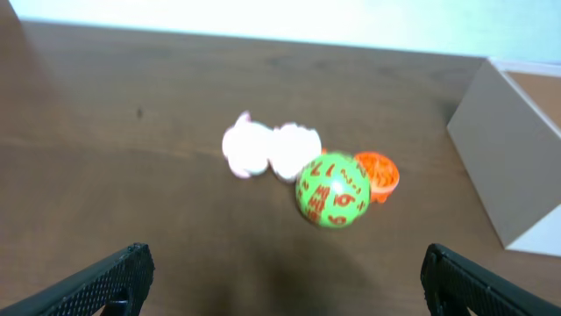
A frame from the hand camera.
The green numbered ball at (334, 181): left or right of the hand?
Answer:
right
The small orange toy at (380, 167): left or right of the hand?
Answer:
right
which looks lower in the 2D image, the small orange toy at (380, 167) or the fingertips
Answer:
the fingertips
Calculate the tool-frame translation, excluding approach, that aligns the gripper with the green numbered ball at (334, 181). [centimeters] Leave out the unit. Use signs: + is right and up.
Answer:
(4.2, -4.4)
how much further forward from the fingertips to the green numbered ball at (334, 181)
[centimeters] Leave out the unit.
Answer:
12.4
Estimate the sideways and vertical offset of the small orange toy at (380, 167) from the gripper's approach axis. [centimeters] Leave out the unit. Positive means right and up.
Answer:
(10.0, -6.3)
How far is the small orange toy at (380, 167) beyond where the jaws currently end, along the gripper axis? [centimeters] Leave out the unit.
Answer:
18.5
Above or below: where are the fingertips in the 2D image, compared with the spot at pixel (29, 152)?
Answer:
below
